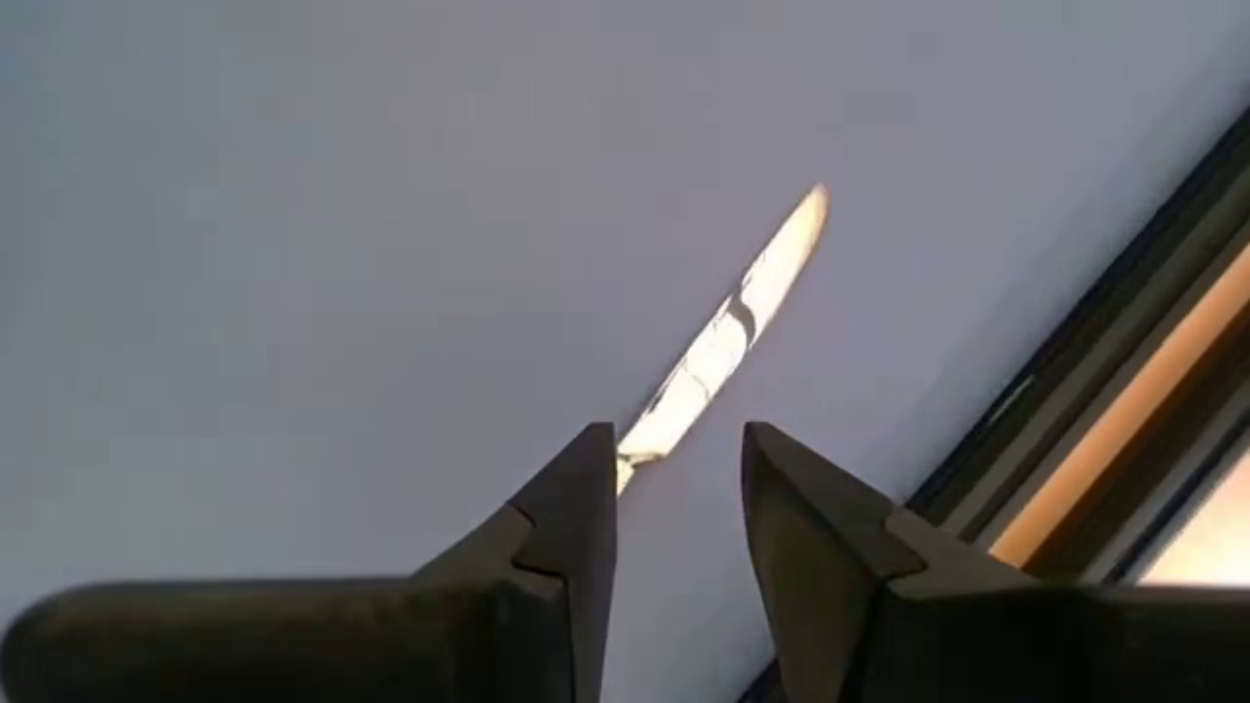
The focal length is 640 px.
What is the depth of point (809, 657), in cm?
8.2
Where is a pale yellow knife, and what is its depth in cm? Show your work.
Location: (727, 336)
Edge pixels: (704, 328), (743, 357)
Size in the image = √((743 - 704)² + (357 - 328)²) = 49 px
Real size ≈ 1.5 cm
Distance = focal length · real size / size in the image = 640 · 1.5 / 49 = 19.6 cm
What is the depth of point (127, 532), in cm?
17.9
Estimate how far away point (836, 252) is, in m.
0.201
